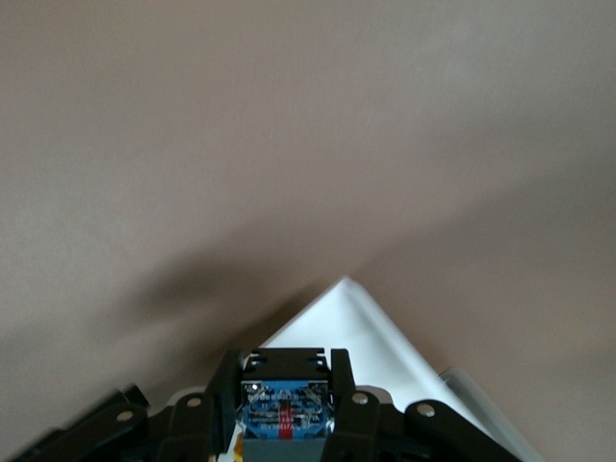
Under 80 cm from the camera, the point at <448, 262>? Answer: Yes
Work out how far the point at <448, 262> is from the point at <73, 326>. Report lengths in cm. Answer: 34.5 cm
how far away is the point at <430, 206> from the camera in this shot
Report lengths in cm. Answer: 32.7 cm
Next, the distance between the point at <196, 320> and the point at <430, 206>. Report lengths in cm. Answer: 23.3 cm
i need the depth for the point at <526, 73>
Report lengths in cm. Answer: 31.2 cm
Report the depth value at the point at <49, 393>. Report lengths in cm. Answer: 34.5 cm
What is the depth value of the point at <73, 326> (cm)? Answer: 33.7 cm
